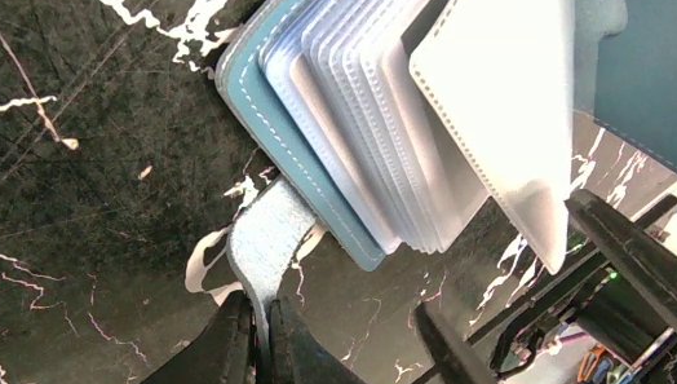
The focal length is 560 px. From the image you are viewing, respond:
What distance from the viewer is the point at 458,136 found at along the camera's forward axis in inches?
4.60

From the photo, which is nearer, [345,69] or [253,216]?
[345,69]

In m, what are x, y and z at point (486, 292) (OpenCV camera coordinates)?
(0.080, 0.056, 0.317)

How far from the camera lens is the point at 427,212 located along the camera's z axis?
15.1cm

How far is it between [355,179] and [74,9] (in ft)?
0.254

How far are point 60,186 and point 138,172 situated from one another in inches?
0.62

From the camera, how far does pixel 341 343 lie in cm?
22.6

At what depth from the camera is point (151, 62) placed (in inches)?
3.82

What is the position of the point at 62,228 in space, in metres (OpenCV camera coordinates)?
(-0.054, 0.007, 0.103)

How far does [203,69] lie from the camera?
105 millimetres

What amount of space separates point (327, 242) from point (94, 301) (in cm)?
7.4

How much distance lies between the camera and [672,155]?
6.44 inches

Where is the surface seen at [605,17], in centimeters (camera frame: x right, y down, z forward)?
(6.7, -4.4, 15.5)

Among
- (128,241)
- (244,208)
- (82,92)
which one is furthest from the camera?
(244,208)

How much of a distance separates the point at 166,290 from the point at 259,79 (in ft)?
0.196

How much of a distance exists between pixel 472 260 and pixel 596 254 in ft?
0.701

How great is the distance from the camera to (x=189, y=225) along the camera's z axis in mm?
127

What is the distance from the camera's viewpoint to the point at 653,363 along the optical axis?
1.339 feet

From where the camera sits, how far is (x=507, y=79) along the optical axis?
123 mm

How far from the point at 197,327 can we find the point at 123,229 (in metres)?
0.050

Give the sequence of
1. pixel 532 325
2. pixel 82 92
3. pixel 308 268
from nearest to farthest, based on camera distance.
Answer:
pixel 82 92 → pixel 308 268 → pixel 532 325

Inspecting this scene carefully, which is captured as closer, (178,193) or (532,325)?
(178,193)

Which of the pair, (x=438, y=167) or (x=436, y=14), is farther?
(x=438, y=167)
